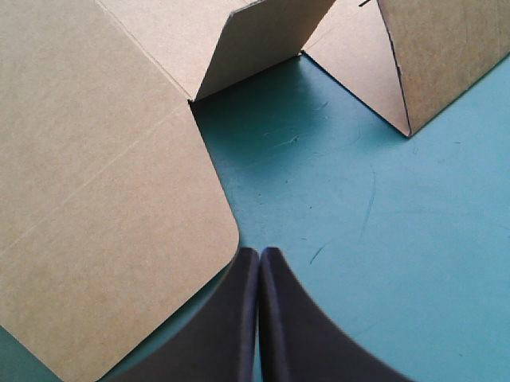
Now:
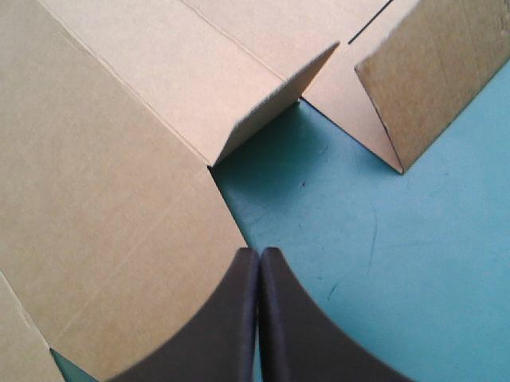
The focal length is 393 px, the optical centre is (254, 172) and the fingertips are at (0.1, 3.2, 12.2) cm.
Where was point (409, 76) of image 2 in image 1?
[431, 16]
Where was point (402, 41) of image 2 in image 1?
out of view
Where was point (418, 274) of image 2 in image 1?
[418, 244]
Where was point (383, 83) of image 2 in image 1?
[403, 13]
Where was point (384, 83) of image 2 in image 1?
[404, 15]
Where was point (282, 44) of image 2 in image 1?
out of view
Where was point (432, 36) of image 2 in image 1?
out of view
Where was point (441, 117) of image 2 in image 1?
[456, 79]
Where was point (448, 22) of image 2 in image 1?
out of view
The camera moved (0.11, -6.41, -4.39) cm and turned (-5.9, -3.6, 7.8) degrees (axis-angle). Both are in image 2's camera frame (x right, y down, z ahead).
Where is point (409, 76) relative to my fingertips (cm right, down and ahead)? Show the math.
Match in image 1: (431, 16)
Lens distortion: small
Corrected for the turn = (431, 16) rotated by (5.9, 3.6, -7.8) degrees = (444, -65)
Parallax in y = -65 - 76 = -141 px
Pixels from centre = -65 - 172 = -237 px
Depth = (focal length * move down - pixels from centre * move ahead) / parallax = (393 * (-6.41) - (-237) * (-4.39)) / (-141) = (-2519.13 - 1040.43) / (-141) = -3559.56 / (-141) = 25.2 cm
Right of the camera = (x - centre x) * depth / focal length = (409 - 254) * 25.2 / 393 = 9.9 cm
Down from the camera = (y - centre y) * depth / focal length = (76 - 172) * 25.2 / 393 = -6.2 cm
From the fingertips = (right, down, depth) - fingertips = (9.9, -6.2, 25.2) - (0.1, 3.2, 12.2) = (9.8, -9.4, 13.0) cm
If I closed now, would that point be between the fingertips? no
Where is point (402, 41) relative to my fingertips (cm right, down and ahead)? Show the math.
Match in image 1: out of view, so can't triangulate
Depth ~ 23.7 cm
Right of the camera ~ 8.8 cm
Down from the camera ~ -7.8 cm
From the fingertips = (right, down, depth) - fingertips = (8.8, -7.8, 23.7) - (0.1, 3.2, 12.2) = (8.7, -11.0, 11.5) cm
If I closed now, would that point be between the fingertips? no
